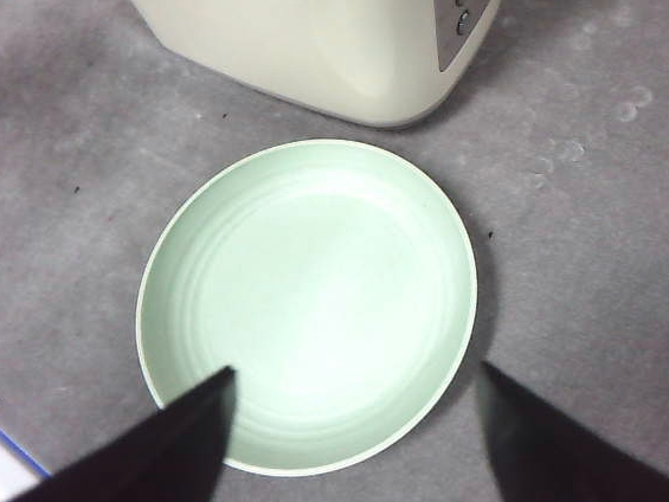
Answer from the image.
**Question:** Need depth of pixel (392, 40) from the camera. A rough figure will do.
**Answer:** around 28 cm

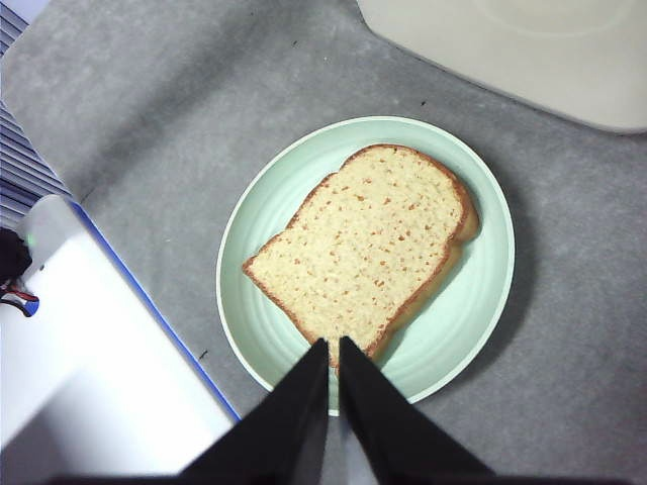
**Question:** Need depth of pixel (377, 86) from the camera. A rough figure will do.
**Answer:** around 36 cm

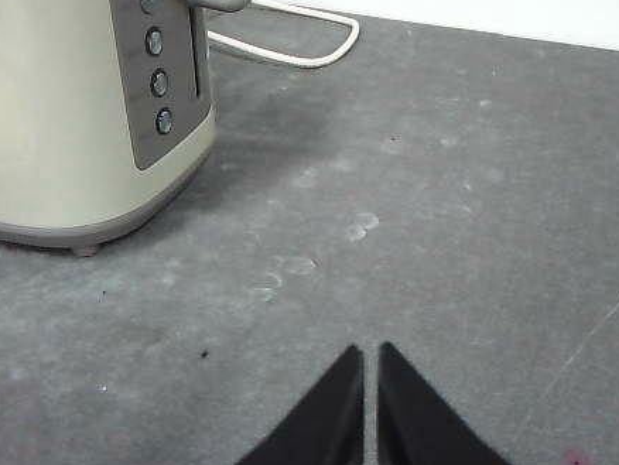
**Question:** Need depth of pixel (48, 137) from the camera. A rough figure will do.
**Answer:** around 30 cm

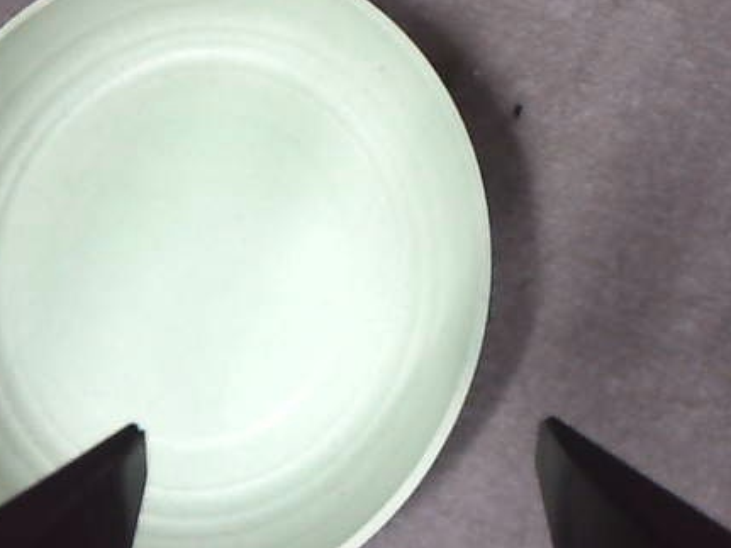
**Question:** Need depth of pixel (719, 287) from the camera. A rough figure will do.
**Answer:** around 22 cm

